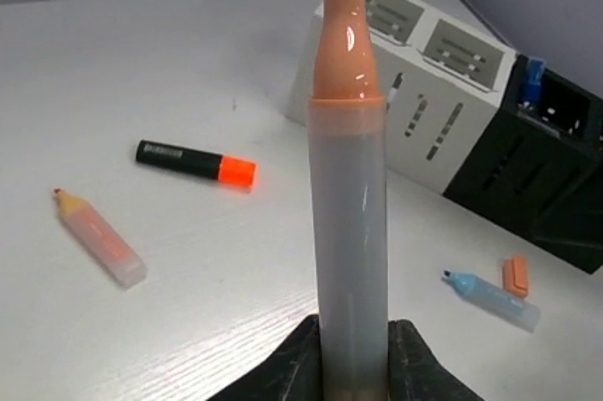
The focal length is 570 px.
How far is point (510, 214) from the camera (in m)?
0.604
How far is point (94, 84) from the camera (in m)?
0.537
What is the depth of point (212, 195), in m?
0.515
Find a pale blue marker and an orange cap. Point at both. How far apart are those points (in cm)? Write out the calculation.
Pale blue marker: at (480, 293), depth ≈ 54.7 cm
Orange cap: at (236, 170), depth ≈ 52.1 cm
Offset in the image plane ≈ 25.3 cm
Depth offset = 54.7 - 52.1 = 2.6 cm
Total distance = √(offset in the image plane² + depth offset²) = √(25.3² + 2.6²) = 25.4 cm
